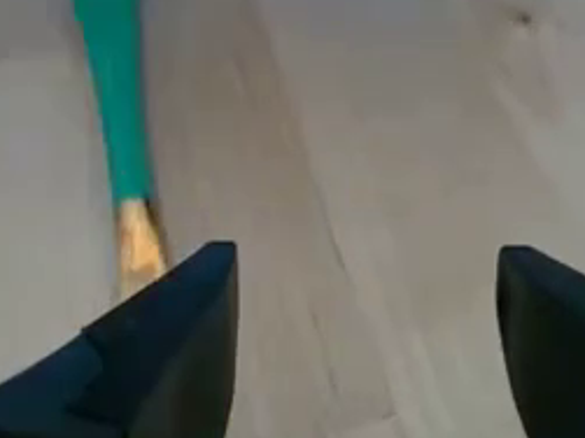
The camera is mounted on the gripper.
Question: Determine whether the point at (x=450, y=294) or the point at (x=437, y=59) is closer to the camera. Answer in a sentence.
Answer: The point at (x=450, y=294) is closer.

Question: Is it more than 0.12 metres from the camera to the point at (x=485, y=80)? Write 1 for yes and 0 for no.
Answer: 1

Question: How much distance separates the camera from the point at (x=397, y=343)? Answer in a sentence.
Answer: Its depth is about 0.155 metres.

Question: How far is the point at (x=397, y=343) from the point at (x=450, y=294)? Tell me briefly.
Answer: Estimated: 0.015 metres.

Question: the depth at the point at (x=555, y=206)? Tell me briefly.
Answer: 0.166 metres or so.

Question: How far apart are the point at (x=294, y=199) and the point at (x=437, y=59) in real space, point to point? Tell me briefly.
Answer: 0.054 metres

